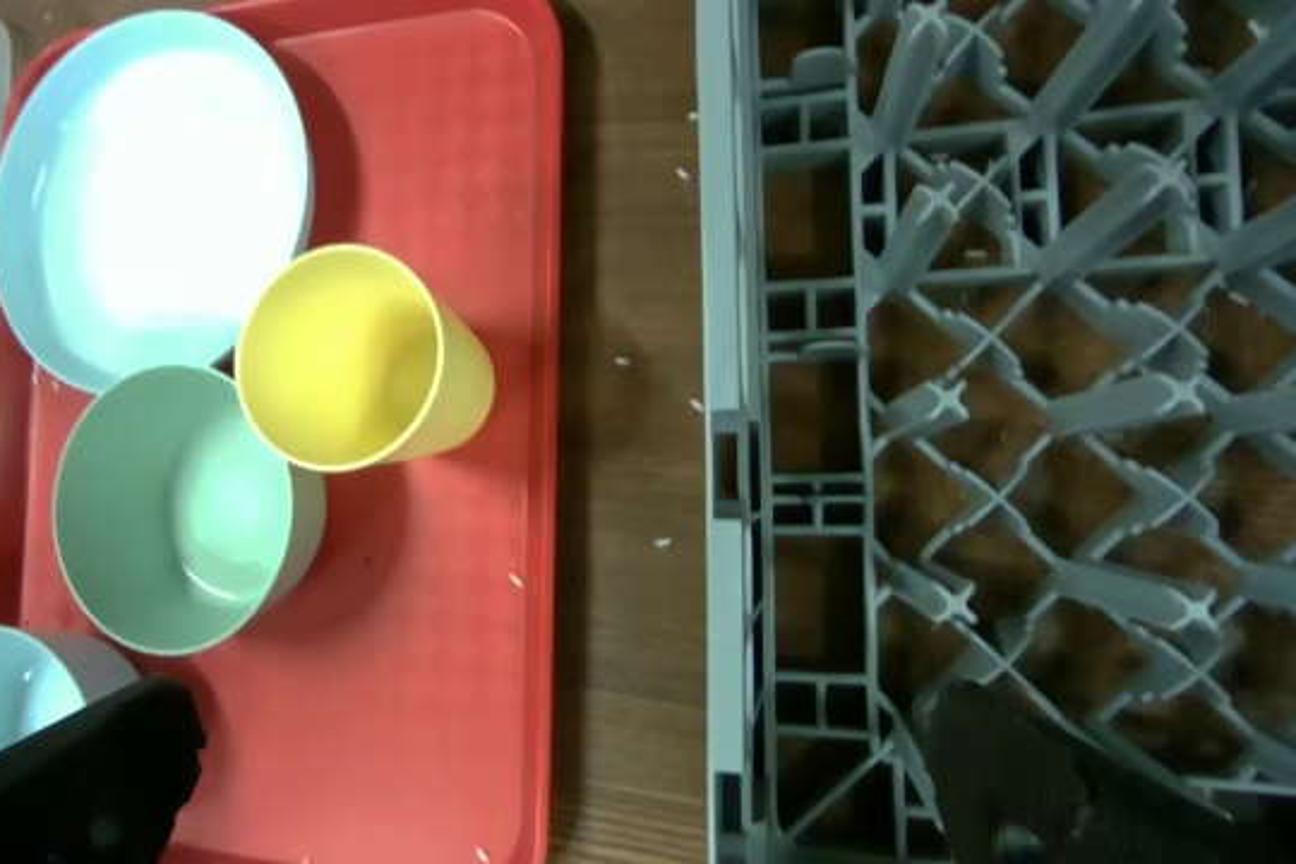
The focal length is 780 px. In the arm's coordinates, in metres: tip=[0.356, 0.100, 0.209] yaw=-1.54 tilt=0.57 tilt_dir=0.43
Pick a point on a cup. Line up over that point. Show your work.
Cup: pixel (366, 382)
Going straight down, the gripper lands at: (694, 569)
Gap right in the picture ~ -0.133 m
Gap up in the picture ~ 0.075 m
Picture right, in the arm's axes = (cos(yaw), sin(yaw)) = (cos(-1.54), sin(-1.54)) = (0.031, -1.000)
Picture up, in the arm's axes = (-sin(yaw), cos(yaw)) = (1.000, 0.031)
Move = gap right * picture right + gap up * picture up = -0.133 * (0.031, -1.000) + 0.075 * (1.000, 0.031) = (0.071, 0.135) m
Target = tip + move = (0.356, 0.100) + (0.071, 0.135) = (0.427, 0.235) m
Length of the move = sqrt(0.071**2 + 0.135**2) = 0.153 m
Lined up before moving (within 0.02 m)? 0.153 >= 0.02, so no
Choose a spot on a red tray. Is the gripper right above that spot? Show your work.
Red tray: pixel (378, 692)
Going straight down, the gripper lands at: (694, 569)
Gap right in the picture ~ -0.136 m
Gap up in the picture ~ -0.056 m
Picture right, in the arm's axes = (cos(yaw), sin(yaw)) = (cos(-1.54), sin(-1.54)) = (0.031, -1.000)
Picture up, in the arm's axes = (-sin(yaw), cos(yaw)) = (1.000, 0.031)
Move = gap right * picture right + gap up * picture up = -0.136 * (0.031, -1.000) + (-0.056) * (1.000, 0.031) = (-0.060, 0.134) m
Target = tip + move = (0.356, 0.100) + (-0.060, 0.134) = (0.296, 0.234) m
Length of the move = sqrt((-0.060)**2 + 0.134**2) = 0.147 m
Lined up (within 0.02 m)? 0.147 >= 0.02, so no
